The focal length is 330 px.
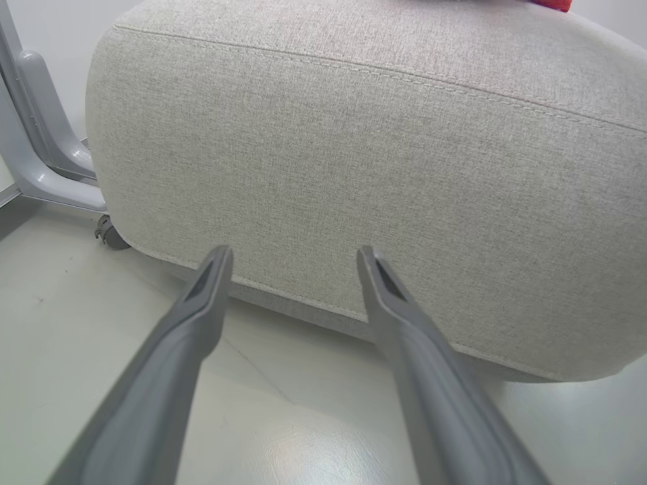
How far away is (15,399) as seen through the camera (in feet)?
1.085

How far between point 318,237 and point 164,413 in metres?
0.215

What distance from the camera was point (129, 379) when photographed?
61mm

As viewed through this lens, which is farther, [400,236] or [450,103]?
[400,236]

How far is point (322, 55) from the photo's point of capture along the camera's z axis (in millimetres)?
216

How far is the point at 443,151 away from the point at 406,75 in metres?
0.055

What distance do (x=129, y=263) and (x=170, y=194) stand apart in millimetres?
263

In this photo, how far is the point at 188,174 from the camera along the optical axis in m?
0.264

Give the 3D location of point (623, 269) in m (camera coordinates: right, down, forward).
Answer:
(0.201, 0.018, 0.224)

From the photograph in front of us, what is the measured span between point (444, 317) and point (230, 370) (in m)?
0.255

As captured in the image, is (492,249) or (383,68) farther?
(492,249)

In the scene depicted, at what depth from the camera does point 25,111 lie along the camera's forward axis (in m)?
0.445

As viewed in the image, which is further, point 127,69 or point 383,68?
point 127,69

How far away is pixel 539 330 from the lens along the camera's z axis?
0.273m

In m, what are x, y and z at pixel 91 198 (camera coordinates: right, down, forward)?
(-0.352, -0.067, 0.473)

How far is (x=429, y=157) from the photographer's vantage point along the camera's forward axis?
0.216m

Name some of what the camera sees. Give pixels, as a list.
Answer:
- small caster [107,233]

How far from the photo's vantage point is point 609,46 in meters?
0.245
